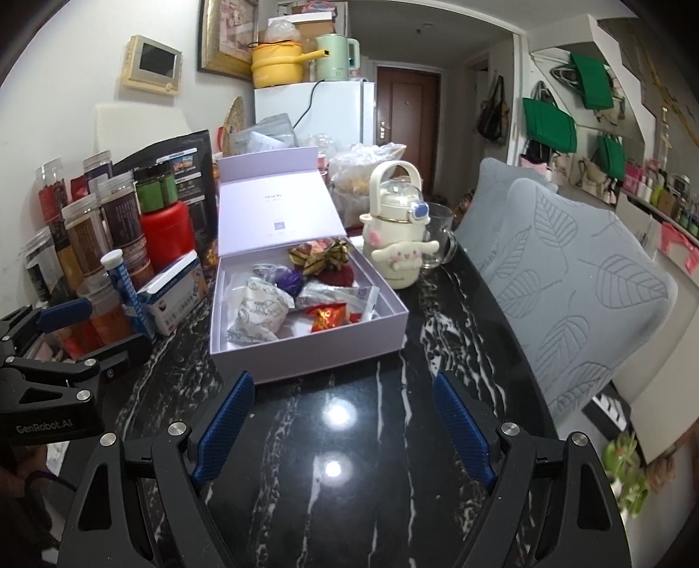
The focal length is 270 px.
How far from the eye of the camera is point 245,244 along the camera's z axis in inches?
16.60

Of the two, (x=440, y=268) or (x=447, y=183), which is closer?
(x=440, y=268)

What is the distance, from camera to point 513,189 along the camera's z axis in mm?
467

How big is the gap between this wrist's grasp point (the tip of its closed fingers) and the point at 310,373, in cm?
17.9

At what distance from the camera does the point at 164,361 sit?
0.974 feet

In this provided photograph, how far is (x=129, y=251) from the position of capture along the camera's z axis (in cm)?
29.6

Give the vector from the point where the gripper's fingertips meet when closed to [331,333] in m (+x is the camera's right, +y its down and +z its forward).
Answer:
(-0.014, -0.001, 0.145)

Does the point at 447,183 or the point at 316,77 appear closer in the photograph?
the point at 316,77

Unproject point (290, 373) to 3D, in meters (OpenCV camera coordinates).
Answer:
(-0.060, 0.084, 0.288)

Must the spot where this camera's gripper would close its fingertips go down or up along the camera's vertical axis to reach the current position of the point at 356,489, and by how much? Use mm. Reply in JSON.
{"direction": "down", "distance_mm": 129}

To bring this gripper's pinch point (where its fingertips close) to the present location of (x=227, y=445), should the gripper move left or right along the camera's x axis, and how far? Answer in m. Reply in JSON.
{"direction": "left", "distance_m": 0.045}

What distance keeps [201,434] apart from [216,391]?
23.0 centimetres

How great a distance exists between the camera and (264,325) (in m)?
0.295

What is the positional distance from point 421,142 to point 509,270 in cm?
369.7

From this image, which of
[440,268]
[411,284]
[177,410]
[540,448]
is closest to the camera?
[540,448]

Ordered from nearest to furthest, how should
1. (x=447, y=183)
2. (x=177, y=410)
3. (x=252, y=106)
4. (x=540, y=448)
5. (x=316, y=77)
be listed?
(x=540, y=448)
(x=177, y=410)
(x=316, y=77)
(x=252, y=106)
(x=447, y=183)

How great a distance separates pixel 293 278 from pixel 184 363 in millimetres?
186

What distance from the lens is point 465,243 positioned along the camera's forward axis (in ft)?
3.000

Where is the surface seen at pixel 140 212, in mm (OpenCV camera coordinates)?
(-336, -142, 335)

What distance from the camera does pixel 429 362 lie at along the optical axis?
0.309 m

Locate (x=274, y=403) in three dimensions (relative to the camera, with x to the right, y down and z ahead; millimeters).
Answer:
(-74, 111, 264)

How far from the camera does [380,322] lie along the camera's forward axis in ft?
0.952

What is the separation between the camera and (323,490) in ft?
0.622

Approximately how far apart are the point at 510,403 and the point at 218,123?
1.146 meters

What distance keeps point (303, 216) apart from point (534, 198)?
1.555 ft

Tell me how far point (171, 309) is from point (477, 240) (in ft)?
2.960
